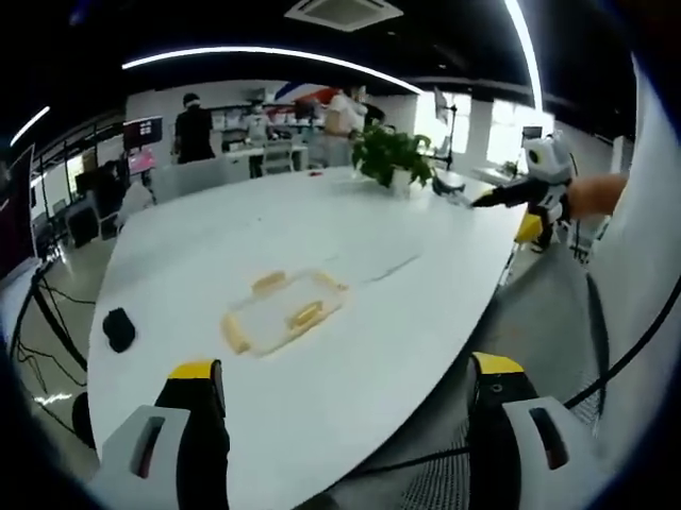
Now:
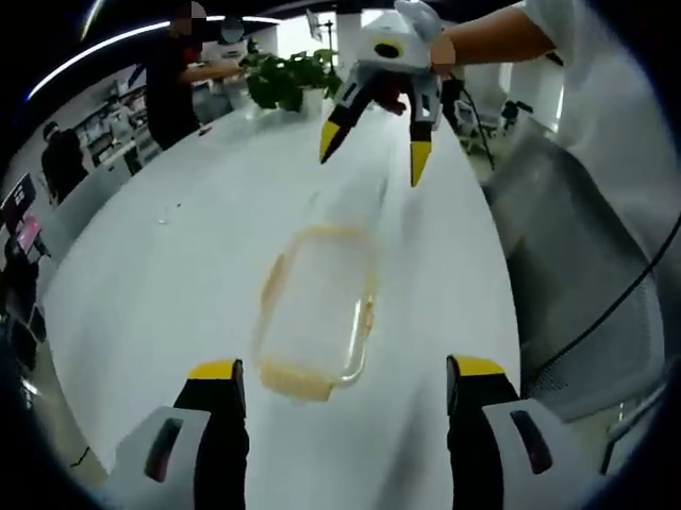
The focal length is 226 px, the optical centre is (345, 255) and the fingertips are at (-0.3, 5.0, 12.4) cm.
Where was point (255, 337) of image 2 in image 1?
[239, 303]
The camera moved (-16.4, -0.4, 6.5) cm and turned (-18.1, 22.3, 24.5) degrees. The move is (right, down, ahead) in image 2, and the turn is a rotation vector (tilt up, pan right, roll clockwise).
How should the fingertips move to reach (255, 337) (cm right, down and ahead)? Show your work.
In image 1: (239, 303)
Lens distortion: small
Without the rotation = (239, 303) rotated by (18.1, -22.3, -24.5) degrees = (139, 306)
Disparity in x = 139 - 255 = -116 px
Pixels from centre = 139 - 345 = -206 px
Depth = (focal length * move right - pixels from centre * move ahead) / disparity = (226 * (-16.4) - (-206) * 6.5) / (-116) = (-3706.4 - (-1339)) / (-116) = -2367.4 / (-116) = 20.4 cm
Right of the camera: about -9.1 cm
Down from the camera: about 8.3 cm
From the fingertips = (right, down, depth) - fingertips = (-9.1, 8.3, 20.4) - (-0.3, 5.0, 12.4) = (-8.8, 3.3, 8.0) cm
Between the fingers? no
